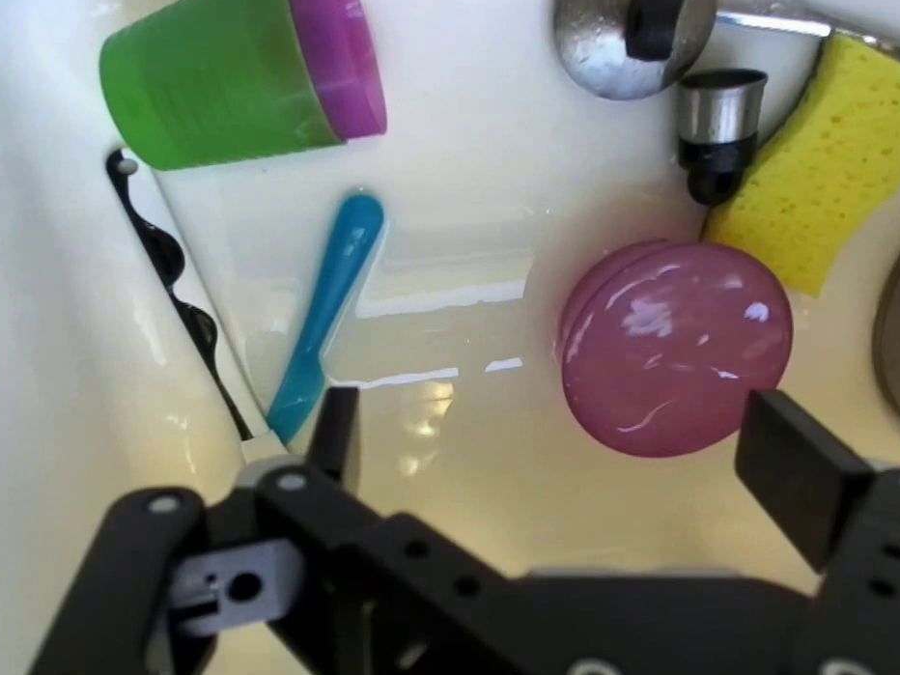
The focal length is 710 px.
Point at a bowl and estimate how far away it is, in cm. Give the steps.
Location: (674, 348)
Endpoints: (555, 349), (791, 349)
Apparent size = 791 - 555 = 236 px
Real size ≈ 12.1 cm
Distance = focal length * real size / apparent size = 710 * 12.1 / 236 = 36.4 cm
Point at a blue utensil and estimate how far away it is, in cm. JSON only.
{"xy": [327, 309], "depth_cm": 37.5}
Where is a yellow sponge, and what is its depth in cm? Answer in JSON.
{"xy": [834, 164], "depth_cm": 35.3}
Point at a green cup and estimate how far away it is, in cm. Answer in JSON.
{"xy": [220, 83], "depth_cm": 26.7}
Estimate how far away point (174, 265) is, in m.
0.35
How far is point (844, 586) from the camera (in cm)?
8.4
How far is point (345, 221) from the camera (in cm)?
35.6
